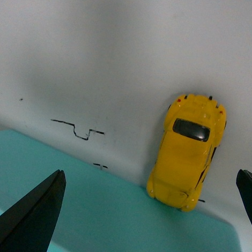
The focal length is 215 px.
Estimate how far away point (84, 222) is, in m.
0.162
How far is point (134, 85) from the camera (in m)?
0.196
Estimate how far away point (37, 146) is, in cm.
25.5
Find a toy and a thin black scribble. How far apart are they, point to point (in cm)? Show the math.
Toy: at (189, 150), depth ≈ 15.3 cm
Thin black scribble: at (74, 132), depth ≈ 24.0 cm
Offset in the image plane ≈ 10.4 cm
Depth offset = 24.0 - 15.3 = 8.7 cm
Distance = √(offset in the image plane² + depth offset²) = √(10.4² + 8.7²) = 13.6 cm
